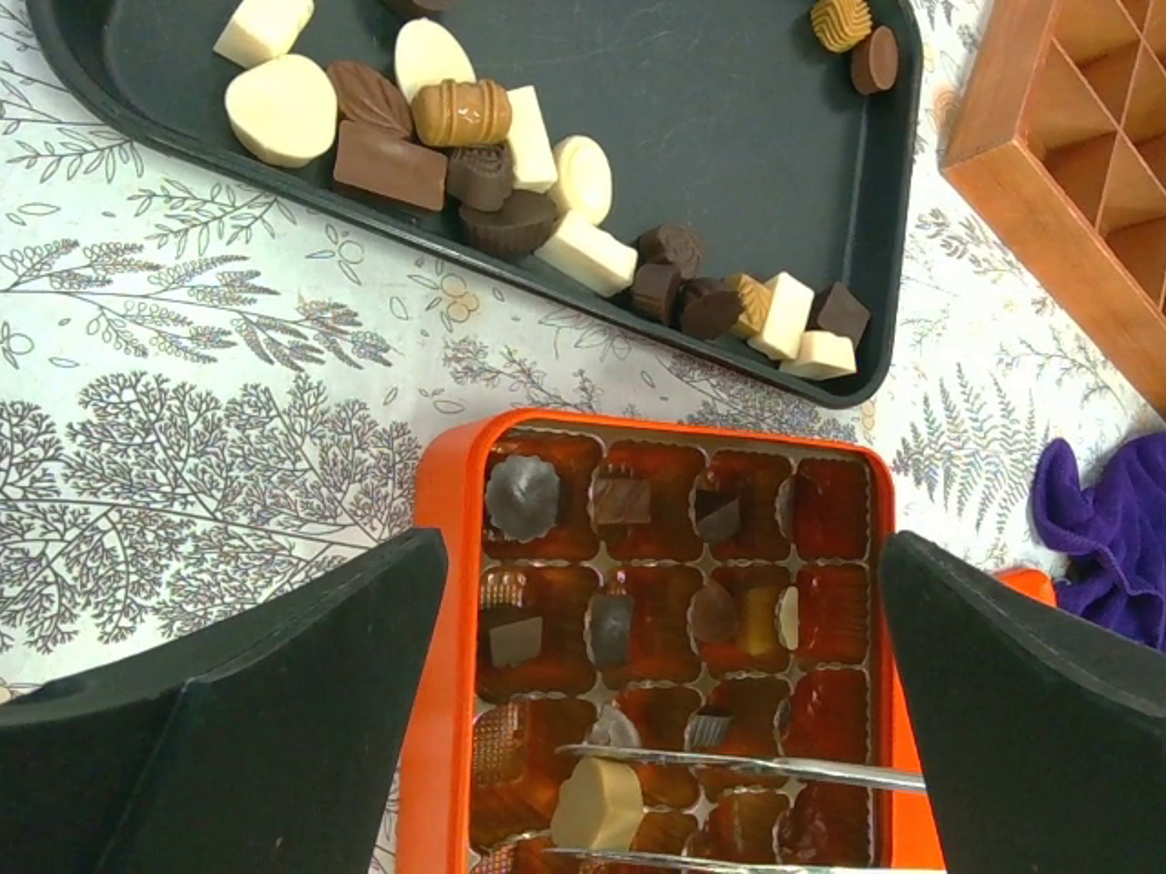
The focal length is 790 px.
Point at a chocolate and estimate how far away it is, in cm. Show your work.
Location: (388, 168)
Endpoints: (337, 150), (442, 178)
Apparent size = √((442 - 337)² + (178 - 150)²) = 109 px
True size ≈ 3.4 cm
Depth = focal length × true size / apparent size = 790 × 3.4 / 109 = 24.6 cm
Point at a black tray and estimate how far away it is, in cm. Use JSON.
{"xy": [700, 82], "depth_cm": 36.2}
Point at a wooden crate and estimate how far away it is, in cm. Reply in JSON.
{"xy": [1075, 137], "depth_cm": 50.2}
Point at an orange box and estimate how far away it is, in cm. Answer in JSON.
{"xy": [447, 499], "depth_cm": 24.4}
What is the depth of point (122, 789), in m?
0.062
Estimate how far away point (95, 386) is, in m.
0.226
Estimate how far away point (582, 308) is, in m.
0.294
